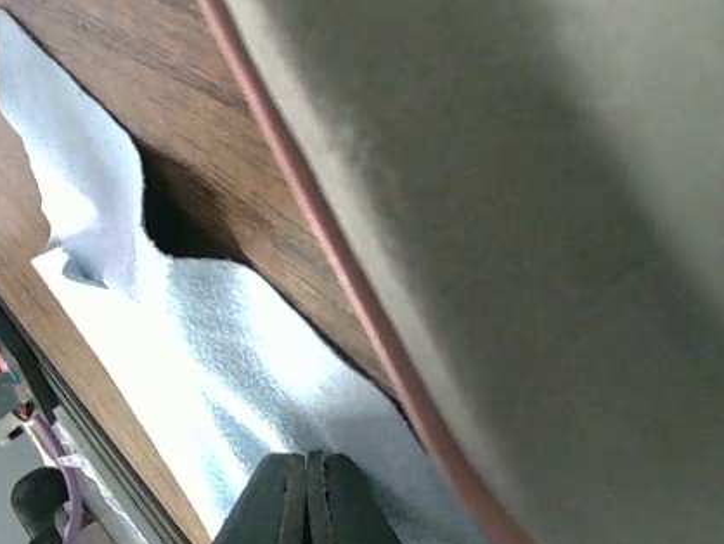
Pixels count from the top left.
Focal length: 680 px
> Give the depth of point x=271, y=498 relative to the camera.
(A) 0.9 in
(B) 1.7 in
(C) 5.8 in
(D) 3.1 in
D
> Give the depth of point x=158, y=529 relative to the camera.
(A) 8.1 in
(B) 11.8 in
B
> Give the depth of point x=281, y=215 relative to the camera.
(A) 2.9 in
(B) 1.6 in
A
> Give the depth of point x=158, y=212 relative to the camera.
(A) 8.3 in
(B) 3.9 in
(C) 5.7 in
B
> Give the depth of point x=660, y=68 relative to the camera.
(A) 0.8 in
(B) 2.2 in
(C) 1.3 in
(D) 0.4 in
C
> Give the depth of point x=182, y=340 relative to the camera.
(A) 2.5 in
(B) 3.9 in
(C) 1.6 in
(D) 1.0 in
B
